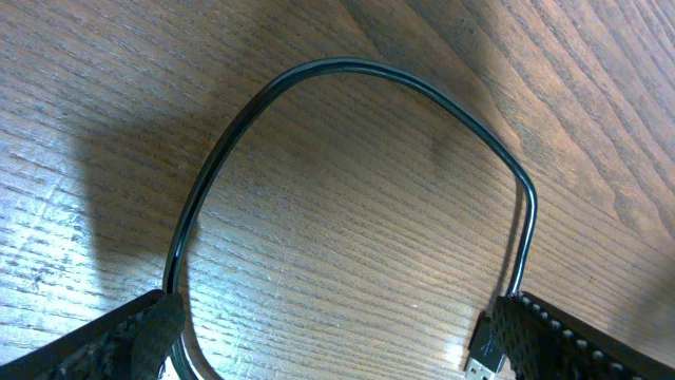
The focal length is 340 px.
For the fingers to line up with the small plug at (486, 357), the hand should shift 7.2 centimeters to the right.
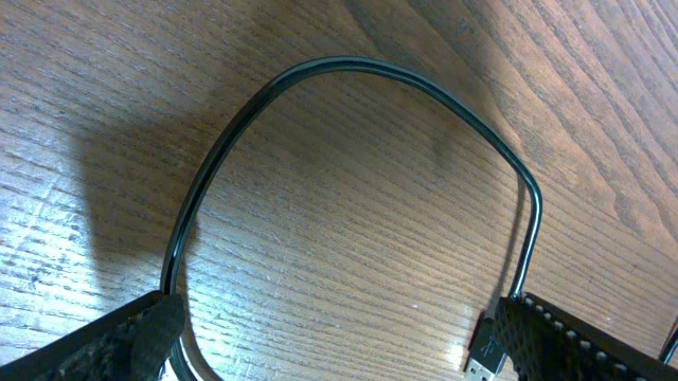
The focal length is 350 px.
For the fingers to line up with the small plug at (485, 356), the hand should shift 7.0 centimeters to the right.
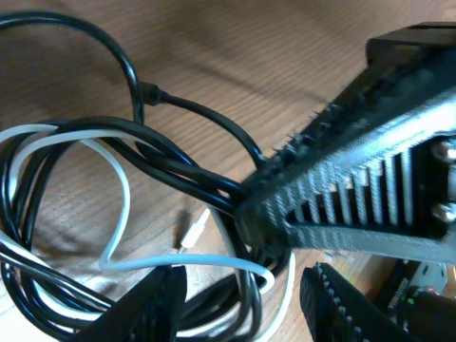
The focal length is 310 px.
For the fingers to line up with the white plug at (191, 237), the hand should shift 3.7 centimeters to the left.
